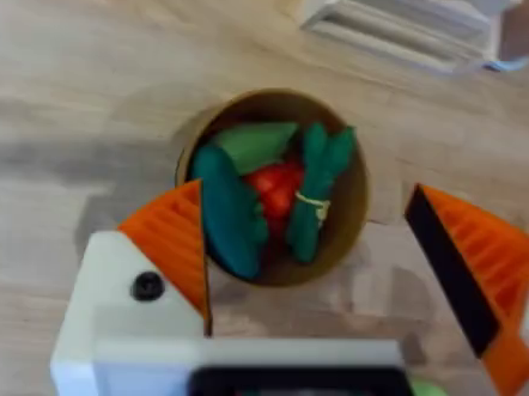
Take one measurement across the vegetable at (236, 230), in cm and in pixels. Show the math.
Actual size ≈ 8.9 cm
Edges: (217, 147), (247, 279)
Apparent size = √((247 - 217)² + (279 - 147)²) = 135 px
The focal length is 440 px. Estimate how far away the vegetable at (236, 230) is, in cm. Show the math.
Distance = focal length · actual size / apparent size = 440 · 8.9 / 135 = 29.0 cm
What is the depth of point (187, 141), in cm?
37.5
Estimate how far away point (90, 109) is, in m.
0.353
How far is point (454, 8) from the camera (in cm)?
39.2
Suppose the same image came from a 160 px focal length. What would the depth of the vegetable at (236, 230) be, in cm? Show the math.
Distance = focal length · actual size / apparent size = 160 · 8.9 / 135 = 10.5 cm
